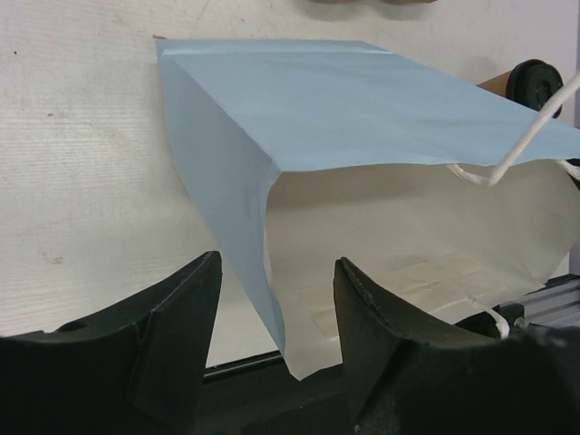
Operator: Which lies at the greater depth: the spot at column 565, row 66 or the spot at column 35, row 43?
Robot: The spot at column 565, row 66
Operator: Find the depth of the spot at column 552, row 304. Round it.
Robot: 66 cm
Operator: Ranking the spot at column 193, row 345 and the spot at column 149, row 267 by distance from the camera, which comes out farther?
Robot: The spot at column 149, row 267
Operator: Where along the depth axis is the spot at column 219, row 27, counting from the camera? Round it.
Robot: 37 cm
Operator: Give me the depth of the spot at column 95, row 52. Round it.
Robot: 32 cm
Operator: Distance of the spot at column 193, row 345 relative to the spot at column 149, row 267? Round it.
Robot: 27 cm
